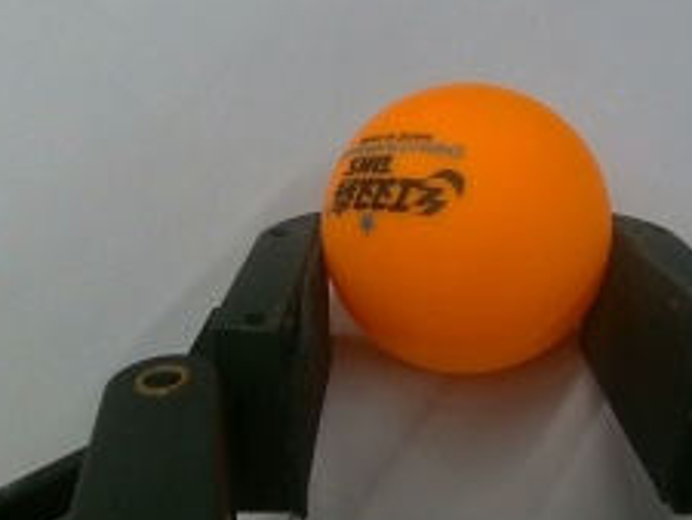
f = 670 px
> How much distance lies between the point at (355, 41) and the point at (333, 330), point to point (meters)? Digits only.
0.067
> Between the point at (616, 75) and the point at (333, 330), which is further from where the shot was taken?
point at (616, 75)
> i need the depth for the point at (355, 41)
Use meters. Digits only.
0.141
